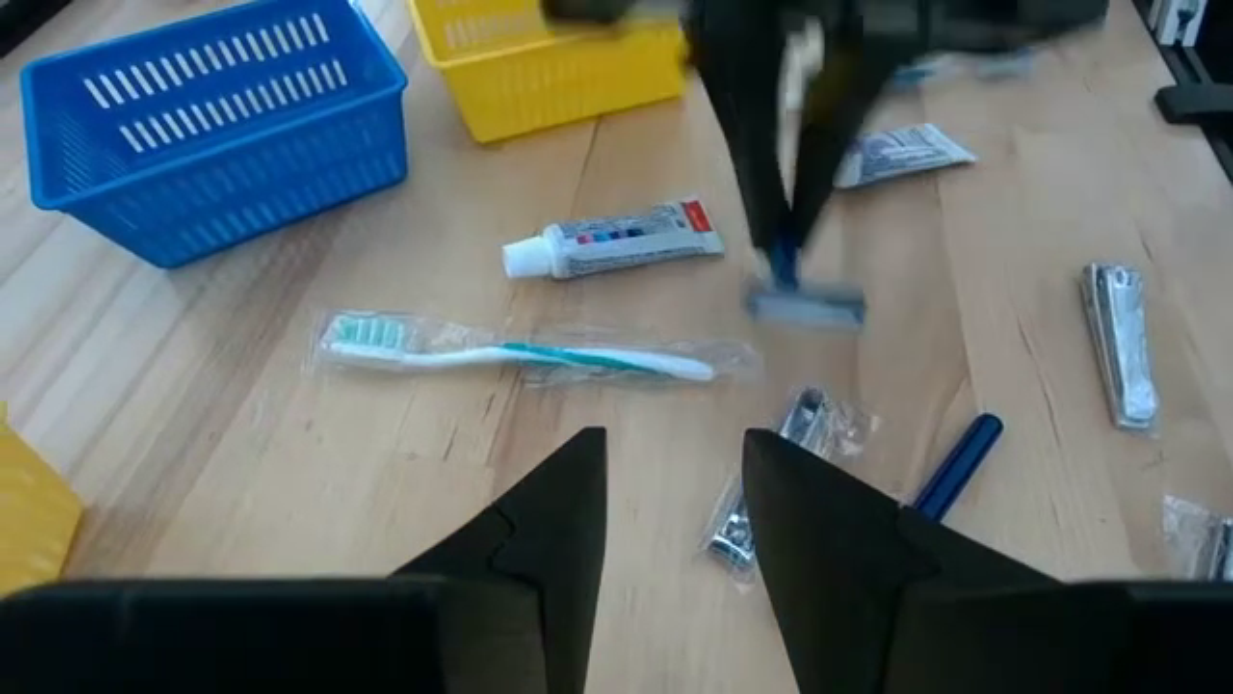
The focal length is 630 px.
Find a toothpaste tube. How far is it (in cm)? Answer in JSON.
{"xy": [588, 247], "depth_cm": 27.5}
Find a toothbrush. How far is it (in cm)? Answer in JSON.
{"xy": [367, 338], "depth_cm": 25.6}
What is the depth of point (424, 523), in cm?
22.7
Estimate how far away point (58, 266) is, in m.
0.297
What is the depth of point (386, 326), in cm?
25.9
